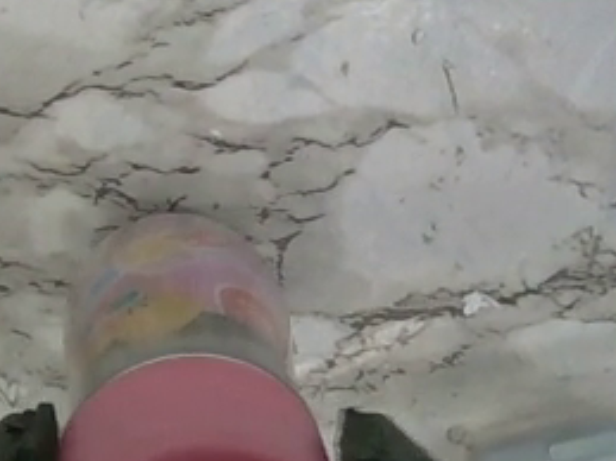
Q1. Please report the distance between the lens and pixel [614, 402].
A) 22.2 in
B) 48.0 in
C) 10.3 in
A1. C

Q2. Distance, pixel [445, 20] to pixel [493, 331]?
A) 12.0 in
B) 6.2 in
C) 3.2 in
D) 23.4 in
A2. C

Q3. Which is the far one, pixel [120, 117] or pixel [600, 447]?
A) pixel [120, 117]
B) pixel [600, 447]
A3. B

